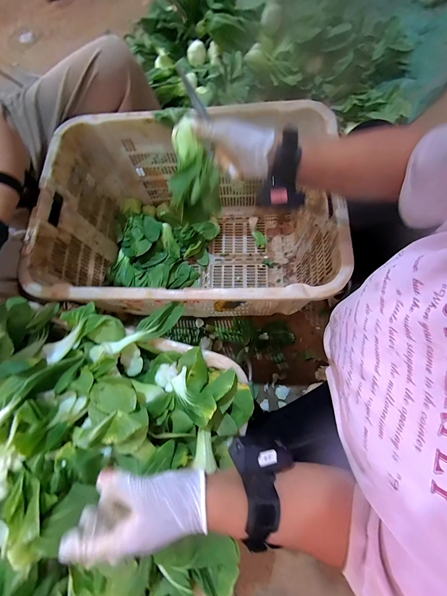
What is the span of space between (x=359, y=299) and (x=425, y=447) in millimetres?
146

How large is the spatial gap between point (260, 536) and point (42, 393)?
35.6 centimetres

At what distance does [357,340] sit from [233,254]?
0.641 m

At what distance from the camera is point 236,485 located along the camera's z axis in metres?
0.276

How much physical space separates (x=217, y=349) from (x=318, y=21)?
101.1 cm

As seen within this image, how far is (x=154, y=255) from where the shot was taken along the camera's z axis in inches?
33.83

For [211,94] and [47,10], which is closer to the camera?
[211,94]

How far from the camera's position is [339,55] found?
0.766 meters

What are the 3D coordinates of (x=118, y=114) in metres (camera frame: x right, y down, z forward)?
(-0.256, -0.447, 0.617)

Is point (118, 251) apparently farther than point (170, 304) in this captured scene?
Yes

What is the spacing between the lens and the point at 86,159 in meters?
0.697

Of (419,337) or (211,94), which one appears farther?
(211,94)

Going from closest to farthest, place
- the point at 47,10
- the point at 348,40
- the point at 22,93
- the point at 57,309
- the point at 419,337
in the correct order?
the point at 419,337 < the point at 57,309 < the point at 22,93 < the point at 348,40 < the point at 47,10

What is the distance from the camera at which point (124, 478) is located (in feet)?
0.841

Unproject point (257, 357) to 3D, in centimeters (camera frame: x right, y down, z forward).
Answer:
(10.6, 18.3, 78.4)

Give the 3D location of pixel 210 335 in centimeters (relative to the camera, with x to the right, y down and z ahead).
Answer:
(-4.0, 12.0, 80.3)

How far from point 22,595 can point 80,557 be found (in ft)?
0.675

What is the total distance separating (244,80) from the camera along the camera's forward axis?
736 mm

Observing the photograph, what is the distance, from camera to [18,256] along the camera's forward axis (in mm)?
529

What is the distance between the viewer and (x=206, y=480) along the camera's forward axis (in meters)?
0.274

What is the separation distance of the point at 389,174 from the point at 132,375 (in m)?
0.517

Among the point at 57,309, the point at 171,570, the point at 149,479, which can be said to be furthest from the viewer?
the point at 57,309

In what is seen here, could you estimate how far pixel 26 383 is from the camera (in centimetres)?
36.5
